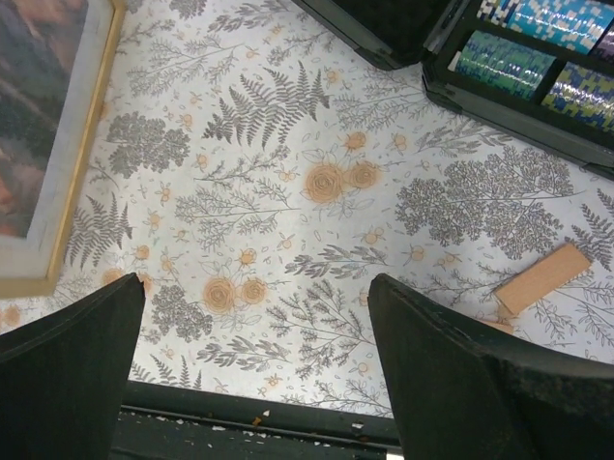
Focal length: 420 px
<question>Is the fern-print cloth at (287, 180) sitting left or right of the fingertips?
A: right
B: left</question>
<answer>A</answer>
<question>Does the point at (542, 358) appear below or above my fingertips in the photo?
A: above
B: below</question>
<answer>B</answer>
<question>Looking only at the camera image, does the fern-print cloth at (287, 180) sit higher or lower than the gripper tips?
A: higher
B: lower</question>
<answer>A</answer>
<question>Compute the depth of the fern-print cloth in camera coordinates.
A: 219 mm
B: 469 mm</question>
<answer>B</answer>
